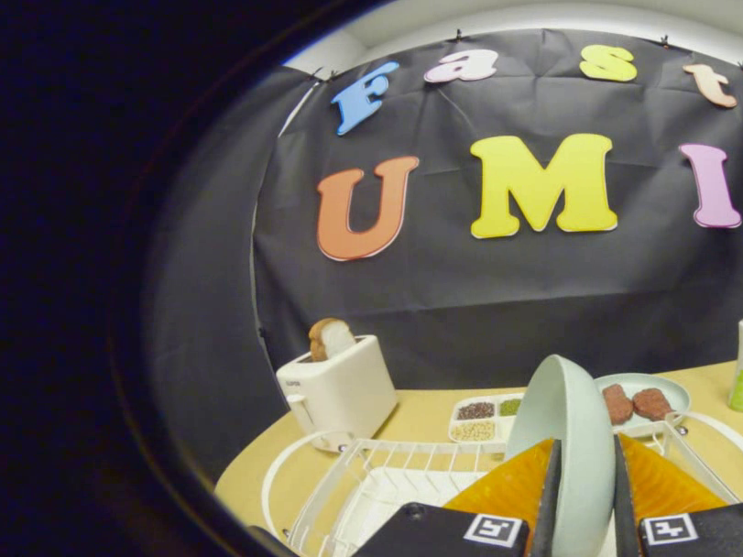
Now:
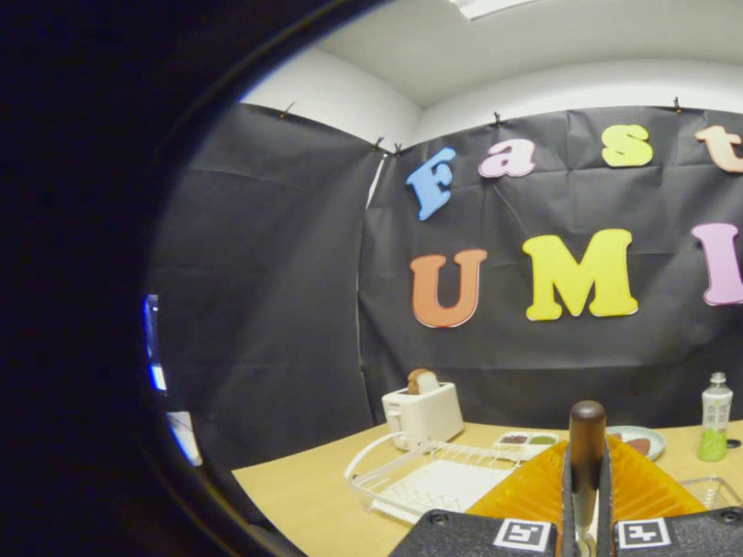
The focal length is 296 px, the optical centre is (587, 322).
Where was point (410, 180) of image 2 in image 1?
[337, 98]
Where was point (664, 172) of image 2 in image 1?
[647, 92]
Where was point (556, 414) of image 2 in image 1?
[522, 363]
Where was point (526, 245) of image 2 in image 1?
[475, 147]
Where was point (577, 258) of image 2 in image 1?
[543, 162]
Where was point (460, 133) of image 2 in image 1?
[409, 50]
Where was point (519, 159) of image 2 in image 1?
[478, 65]
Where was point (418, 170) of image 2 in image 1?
[349, 88]
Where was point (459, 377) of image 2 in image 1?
[381, 326]
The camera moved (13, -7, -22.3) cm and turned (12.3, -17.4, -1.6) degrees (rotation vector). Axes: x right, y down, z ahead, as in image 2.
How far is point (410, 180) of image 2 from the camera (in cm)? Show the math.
In image 1: (337, 98)
Lens distortion: too large to triangulate
Estimated depth ≈ 96.4 cm
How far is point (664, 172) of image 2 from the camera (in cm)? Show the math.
In image 1: (647, 92)
Lens distortion: too large to triangulate
Estimated depth ≈ 90.2 cm
